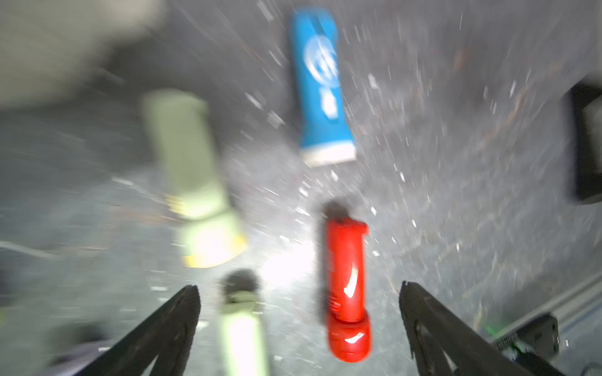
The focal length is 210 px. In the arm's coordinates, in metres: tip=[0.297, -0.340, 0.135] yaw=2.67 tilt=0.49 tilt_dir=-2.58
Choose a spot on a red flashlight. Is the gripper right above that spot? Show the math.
Red flashlight: pixel (348, 321)
Going straight down, the gripper lands at: (269, 226)
Error right in the image ≈ 0.073 m
Error up in the image ≈ -0.088 m
Image right, in the arm's axes = (cos(yaw), sin(yaw)) = (cos(2.67), sin(2.67)) = (-0.891, 0.454)
Image up, in the arm's axes = (-sin(yaw), cos(yaw)) = (-0.454, -0.891)
Move = error right × image right + error up × image up = 0.073 × (-0.891, 0.454) + (-0.088) × (-0.454, -0.891) = (-0.025, 0.112) m
Target = tip + move = (0.297, -0.340) + (-0.025, 0.112) = (0.272, -0.228) m
Distance to move = √((-0.025)² + 0.112²) = 0.115 m
Lined up (within 0.02 m)? 0.115 ≥ 0.02, so no
